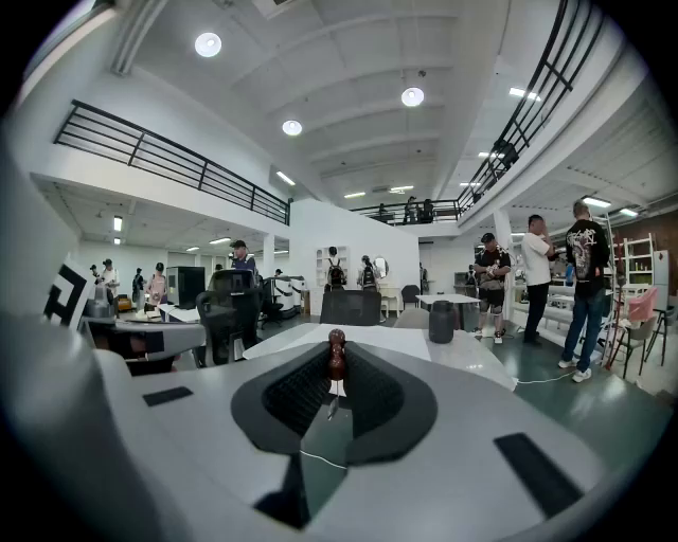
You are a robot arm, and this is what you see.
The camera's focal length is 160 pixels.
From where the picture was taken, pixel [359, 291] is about 4 feet away.
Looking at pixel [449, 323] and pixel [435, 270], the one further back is pixel [435, 270].
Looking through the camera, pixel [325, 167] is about 20 feet away.
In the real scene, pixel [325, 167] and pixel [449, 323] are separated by 24 feet, point to point.
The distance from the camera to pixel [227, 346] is 3 feet.
